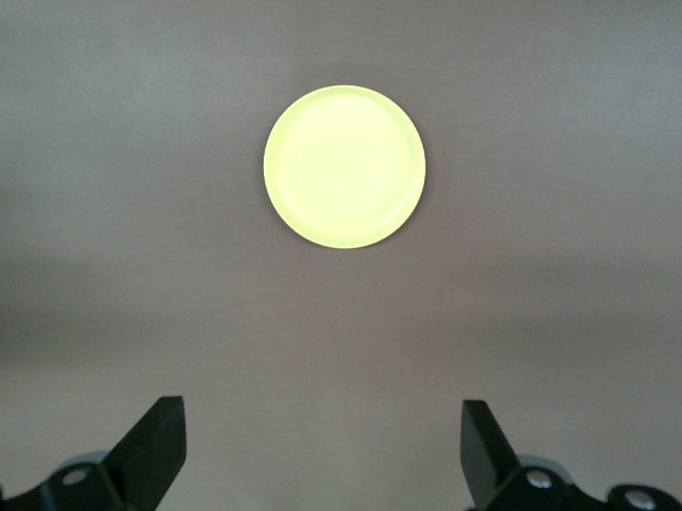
(1) How far is the yellow plate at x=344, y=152 from the end effector fingertips, in centimeters? Answer in a sentence.
Solution: The separation between the fingertips and the yellow plate measures 41.3 cm.
